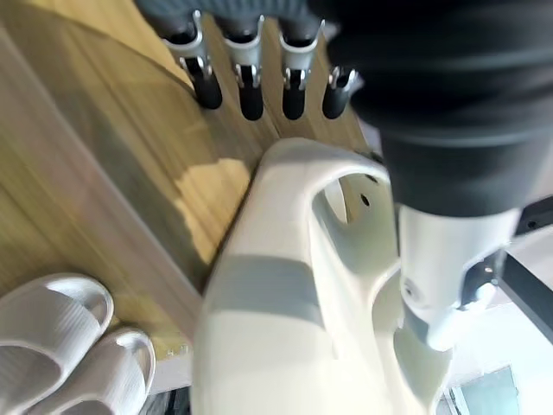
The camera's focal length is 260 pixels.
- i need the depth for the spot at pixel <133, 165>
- 9.0 cm
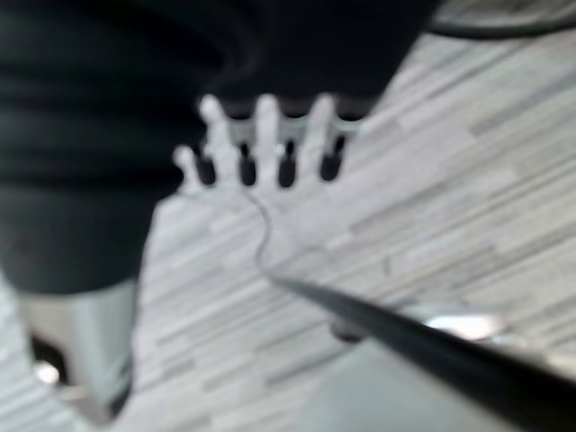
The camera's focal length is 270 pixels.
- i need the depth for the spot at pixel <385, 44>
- 5.7 cm
